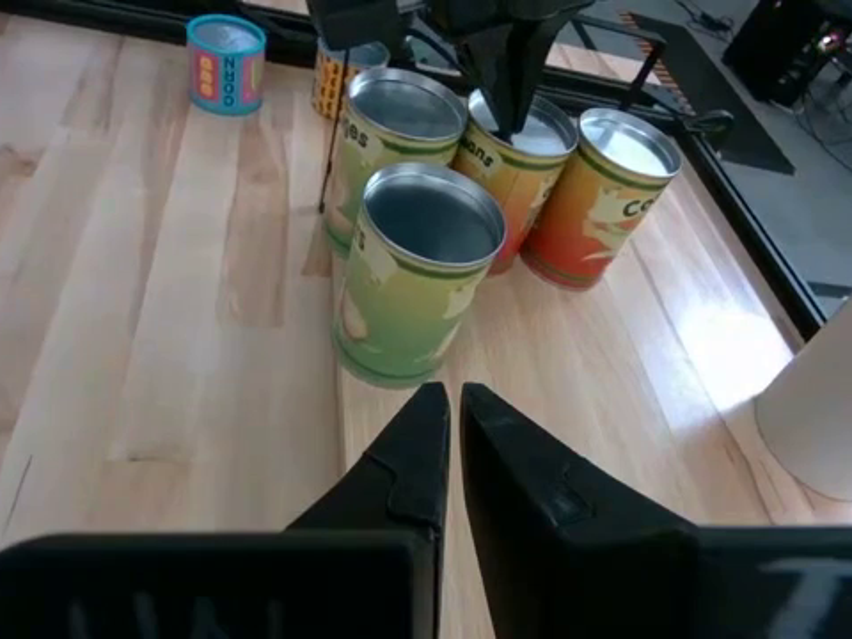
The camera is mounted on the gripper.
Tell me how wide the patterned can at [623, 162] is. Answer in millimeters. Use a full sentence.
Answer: The patterned can at [623, 162] has a width of 55 mm.
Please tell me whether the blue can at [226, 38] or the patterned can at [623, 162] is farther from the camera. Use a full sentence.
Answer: Of the blue can at [226, 38] and the patterned can at [623, 162], the camera is farther from the blue can.
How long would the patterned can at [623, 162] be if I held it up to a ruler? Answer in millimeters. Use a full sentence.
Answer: The real-world length of the patterned can at [623, 162] comes to approximately 117 mm.
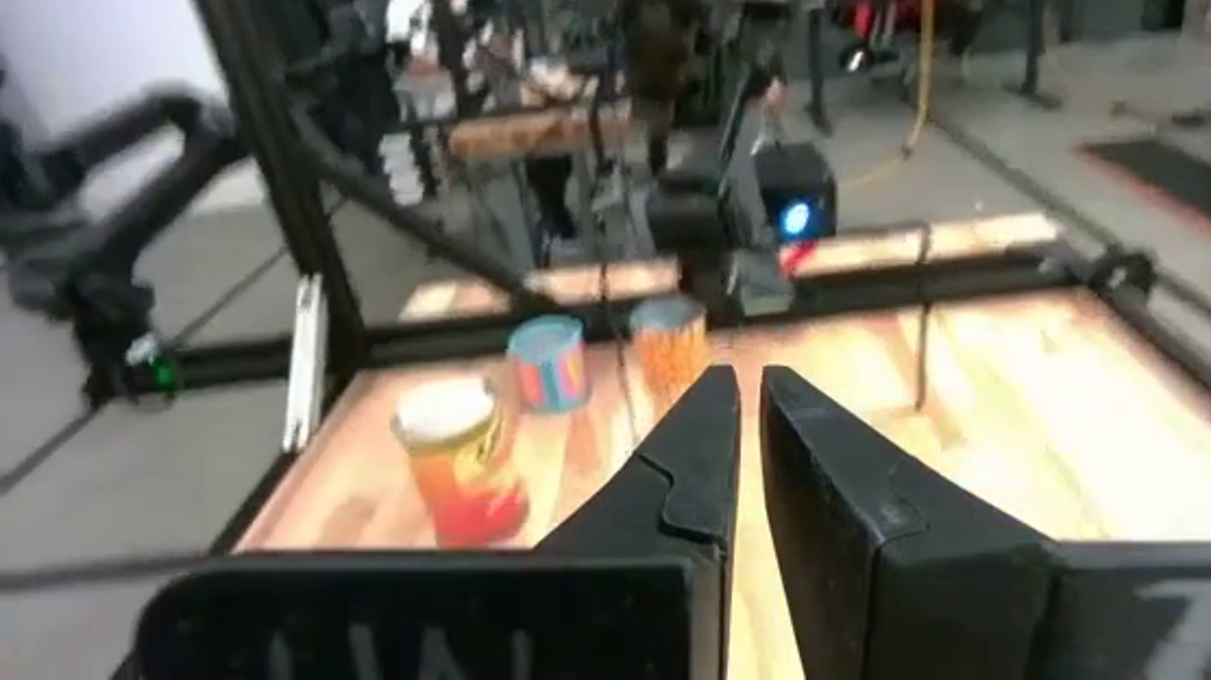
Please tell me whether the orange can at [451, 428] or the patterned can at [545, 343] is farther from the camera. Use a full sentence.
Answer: Of the orange can at [451, 428] and the patterned can at [545, 343], the camera is farther from the patterned can.
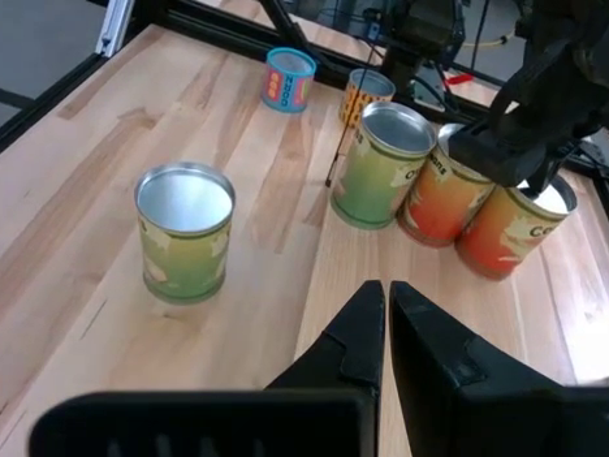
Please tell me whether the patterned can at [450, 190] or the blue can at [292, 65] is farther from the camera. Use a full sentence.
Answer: Of the patterned can at [450, 190] and the blue can at [292, 65], the camera is farther from the blue can.
